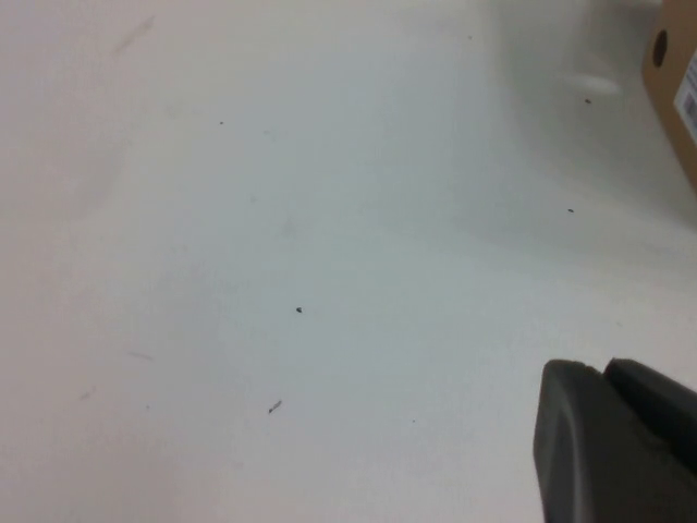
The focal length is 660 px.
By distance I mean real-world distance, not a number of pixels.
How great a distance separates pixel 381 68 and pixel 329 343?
0.258 meters

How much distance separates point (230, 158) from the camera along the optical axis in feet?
1.202

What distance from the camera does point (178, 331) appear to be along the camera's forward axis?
27.2cm

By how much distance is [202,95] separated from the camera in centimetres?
41.2

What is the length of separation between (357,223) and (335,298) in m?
0.055

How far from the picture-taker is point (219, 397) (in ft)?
0.824

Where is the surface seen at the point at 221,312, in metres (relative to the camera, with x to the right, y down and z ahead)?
(-0.053, 0.015, 0.283)

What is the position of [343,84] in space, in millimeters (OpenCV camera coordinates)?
(-1, -128, 441)

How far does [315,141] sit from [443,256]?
0.116m

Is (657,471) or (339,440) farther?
(339,440)

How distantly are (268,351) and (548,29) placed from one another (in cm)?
40.9

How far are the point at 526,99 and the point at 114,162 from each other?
0.887ft

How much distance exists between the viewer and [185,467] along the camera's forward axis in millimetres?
229

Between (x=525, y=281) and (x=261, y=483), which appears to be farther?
(x=525, y=281)

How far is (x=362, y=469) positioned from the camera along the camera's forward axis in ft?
0.772

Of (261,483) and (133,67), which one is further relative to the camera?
(133,67)

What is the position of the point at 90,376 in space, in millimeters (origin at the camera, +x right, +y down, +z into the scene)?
(-96, 38, 253)

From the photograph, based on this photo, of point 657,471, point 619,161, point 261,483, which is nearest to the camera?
point 657,471

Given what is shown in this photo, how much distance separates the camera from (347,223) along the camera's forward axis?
0.335m

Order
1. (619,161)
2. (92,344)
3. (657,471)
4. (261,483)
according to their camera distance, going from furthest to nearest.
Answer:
1. (619,161)
2. (92,344)
3. (261,483)
4. (657,471)

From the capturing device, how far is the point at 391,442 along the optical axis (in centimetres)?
24.4

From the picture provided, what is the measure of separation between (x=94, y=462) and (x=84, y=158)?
0.185 meters

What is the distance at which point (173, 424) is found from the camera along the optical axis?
241mm
